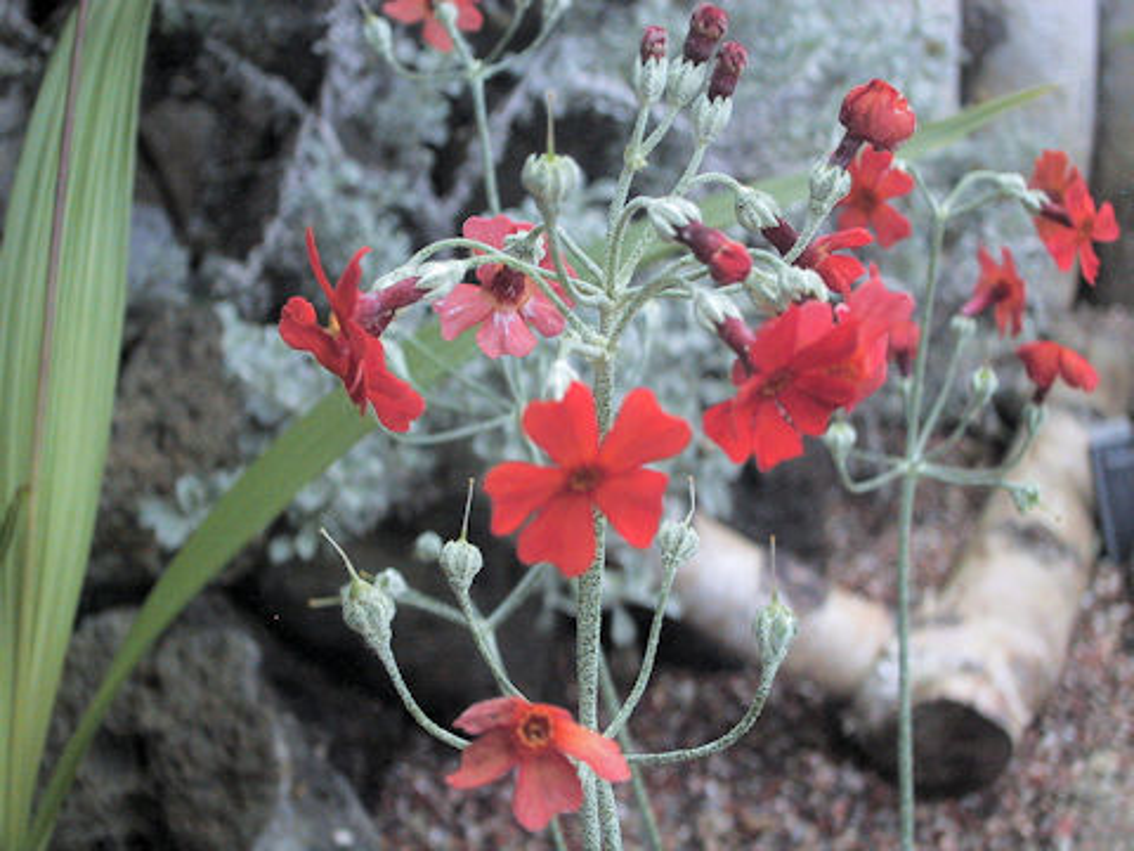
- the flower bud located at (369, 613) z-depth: 0.241 meters.
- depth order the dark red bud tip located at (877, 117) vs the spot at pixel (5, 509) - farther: The spot at pixel (5, 509).
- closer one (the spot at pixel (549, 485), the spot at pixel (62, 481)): The spot at pixel (549, 485).
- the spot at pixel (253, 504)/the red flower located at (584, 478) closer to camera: The red flower located at (584, 478).
